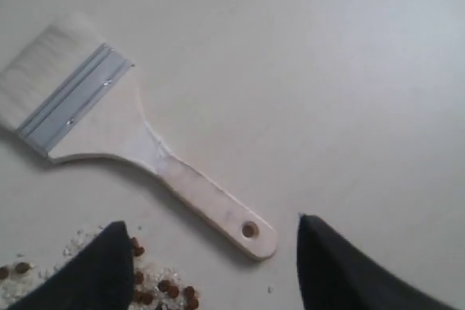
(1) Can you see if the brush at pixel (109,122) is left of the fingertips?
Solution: Yes.
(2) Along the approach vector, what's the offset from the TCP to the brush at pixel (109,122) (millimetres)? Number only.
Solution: 174
